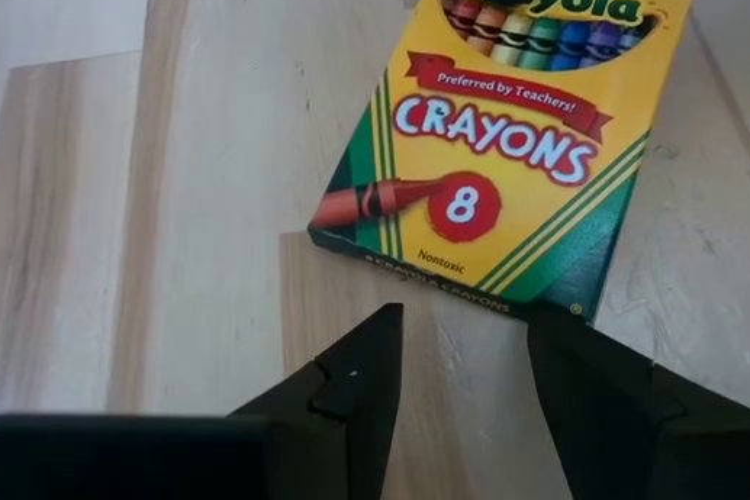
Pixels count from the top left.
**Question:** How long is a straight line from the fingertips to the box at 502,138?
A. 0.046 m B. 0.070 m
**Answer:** A.

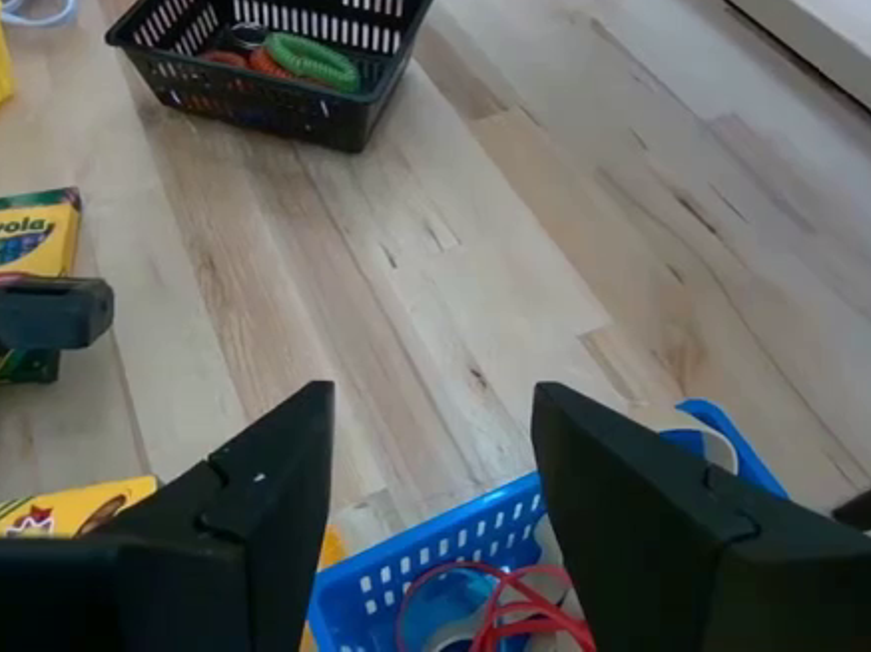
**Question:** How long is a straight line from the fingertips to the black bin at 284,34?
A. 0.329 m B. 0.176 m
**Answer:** A.

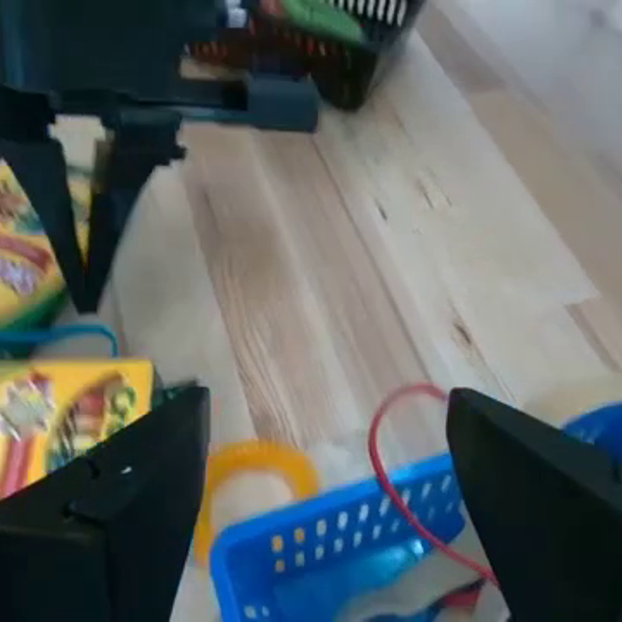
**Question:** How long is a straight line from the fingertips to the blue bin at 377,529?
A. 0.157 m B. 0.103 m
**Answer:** B.

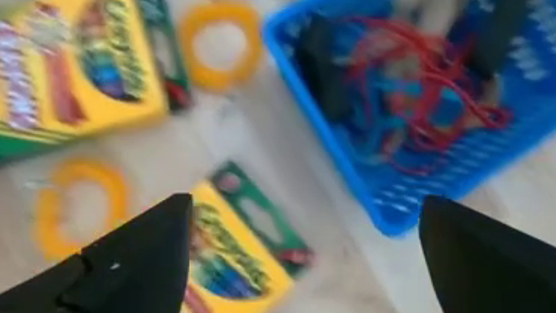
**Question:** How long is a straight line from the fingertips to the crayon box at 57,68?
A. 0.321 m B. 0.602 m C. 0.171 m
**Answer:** C.

